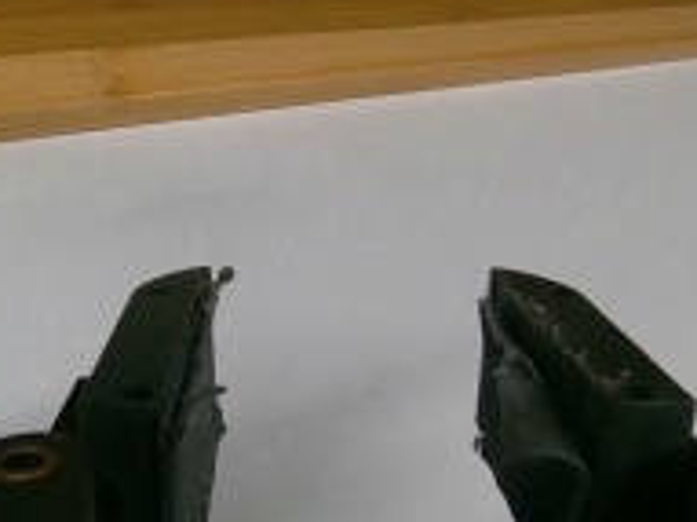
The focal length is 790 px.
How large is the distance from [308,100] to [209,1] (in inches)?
1.80

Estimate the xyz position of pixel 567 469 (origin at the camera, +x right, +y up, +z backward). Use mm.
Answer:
(21, -20, -78)

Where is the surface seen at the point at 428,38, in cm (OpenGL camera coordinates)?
(2.5, 7.0, -25.8)

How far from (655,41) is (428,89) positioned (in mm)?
103

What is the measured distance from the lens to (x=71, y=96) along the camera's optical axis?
0.637 feet

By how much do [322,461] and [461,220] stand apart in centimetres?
8.8

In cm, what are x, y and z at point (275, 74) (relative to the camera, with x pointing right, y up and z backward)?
(-2.1, 5.2, -22.4)

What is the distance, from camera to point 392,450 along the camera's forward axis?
17.0 cm

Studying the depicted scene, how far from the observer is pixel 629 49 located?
298mm

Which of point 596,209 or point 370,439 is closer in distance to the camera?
point 370,439

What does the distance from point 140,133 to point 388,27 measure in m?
0.098

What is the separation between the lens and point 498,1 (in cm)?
29.5

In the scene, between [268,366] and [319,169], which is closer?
[268,366]

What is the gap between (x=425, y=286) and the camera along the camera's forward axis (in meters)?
0.203

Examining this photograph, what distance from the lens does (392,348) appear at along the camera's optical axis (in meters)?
0.187

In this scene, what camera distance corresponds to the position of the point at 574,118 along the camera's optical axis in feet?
0.892

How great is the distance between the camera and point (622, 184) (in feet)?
0.841

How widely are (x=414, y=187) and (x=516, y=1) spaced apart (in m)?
0.113

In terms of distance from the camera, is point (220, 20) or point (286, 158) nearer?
point (286, 158)

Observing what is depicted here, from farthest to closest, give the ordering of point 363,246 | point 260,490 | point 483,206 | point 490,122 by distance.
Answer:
point 490,122 → point 483,206 → point 363,246 → point 260,490

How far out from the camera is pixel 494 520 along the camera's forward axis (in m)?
0.167

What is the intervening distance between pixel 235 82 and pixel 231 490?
0.114 m

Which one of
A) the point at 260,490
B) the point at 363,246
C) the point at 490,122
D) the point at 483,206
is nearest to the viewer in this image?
the point at 260,490
